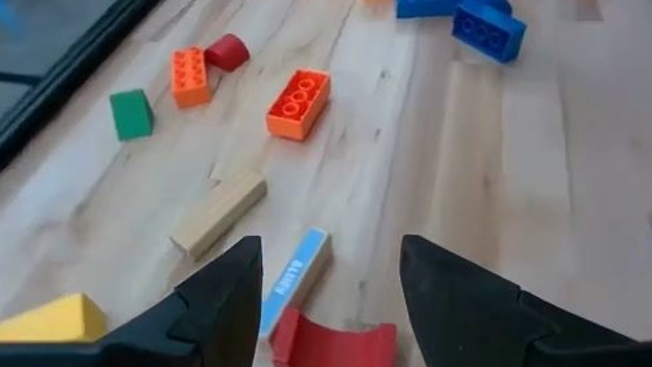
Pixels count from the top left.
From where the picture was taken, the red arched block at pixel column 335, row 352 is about 233 millimetres away.
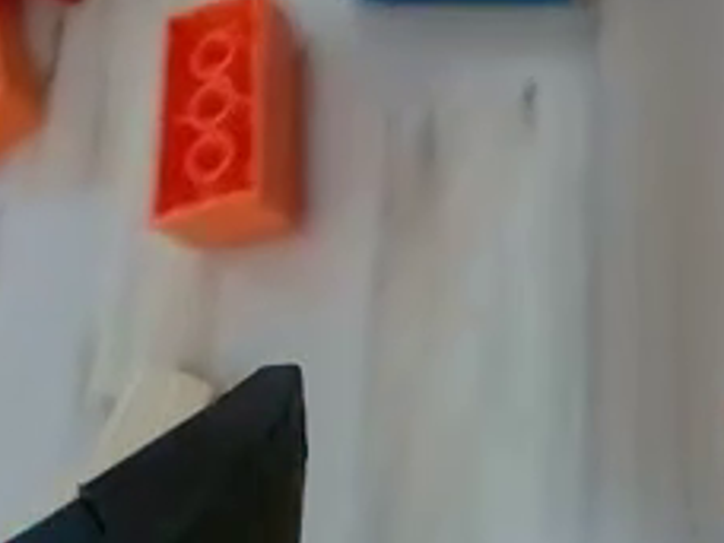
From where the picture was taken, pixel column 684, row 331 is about 216 millimetres away.
